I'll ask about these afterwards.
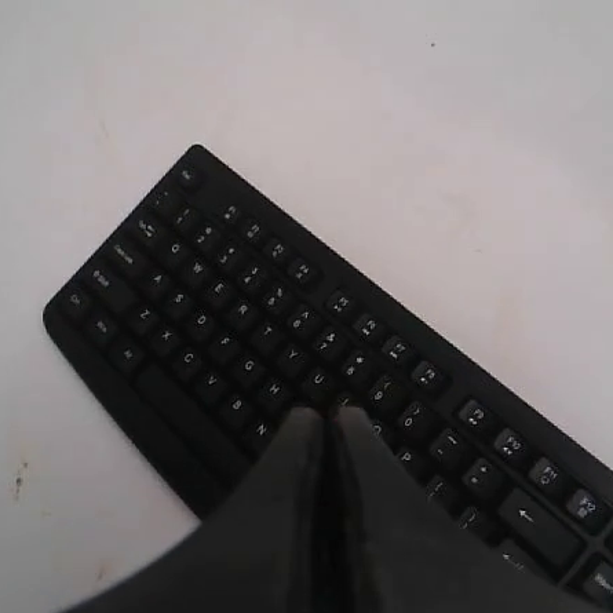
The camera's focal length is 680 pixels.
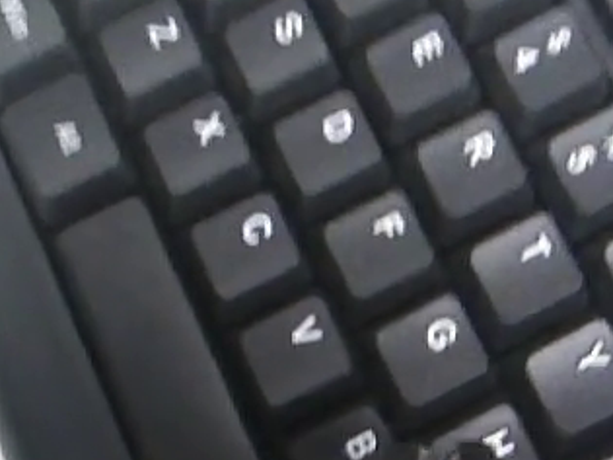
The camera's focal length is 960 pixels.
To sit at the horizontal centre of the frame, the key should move right.
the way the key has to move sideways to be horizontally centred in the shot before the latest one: left.
